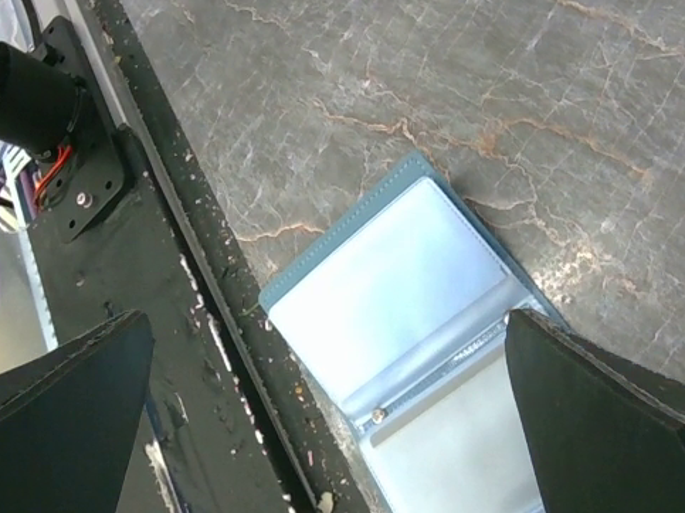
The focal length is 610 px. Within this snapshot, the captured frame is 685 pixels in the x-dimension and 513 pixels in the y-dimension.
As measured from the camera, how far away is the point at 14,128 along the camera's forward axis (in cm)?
39.7

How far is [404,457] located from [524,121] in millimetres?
152

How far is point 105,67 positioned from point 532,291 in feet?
1.19

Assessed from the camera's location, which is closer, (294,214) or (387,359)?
(387,359)

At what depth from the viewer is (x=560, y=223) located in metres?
0.25

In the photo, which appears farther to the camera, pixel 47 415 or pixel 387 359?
pixel 387 359

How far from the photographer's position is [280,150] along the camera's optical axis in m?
0.34

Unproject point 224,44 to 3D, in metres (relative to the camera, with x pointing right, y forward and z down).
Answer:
(-0.074, 0.385, -0.134)

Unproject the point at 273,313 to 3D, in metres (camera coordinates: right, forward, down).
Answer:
(-0.031, 0.275, 0.026)

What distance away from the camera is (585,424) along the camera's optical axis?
104 millimetres

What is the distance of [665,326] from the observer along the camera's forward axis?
0.22 m

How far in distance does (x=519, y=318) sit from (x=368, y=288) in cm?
12.1

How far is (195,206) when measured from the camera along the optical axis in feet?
1.23

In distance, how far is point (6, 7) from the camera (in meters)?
0.54

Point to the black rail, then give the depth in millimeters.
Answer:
(159, 278), 365 millimeters

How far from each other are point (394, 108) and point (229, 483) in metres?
0.21

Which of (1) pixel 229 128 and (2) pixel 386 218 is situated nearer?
(2) pixel 386 218

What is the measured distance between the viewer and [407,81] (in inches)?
12.01
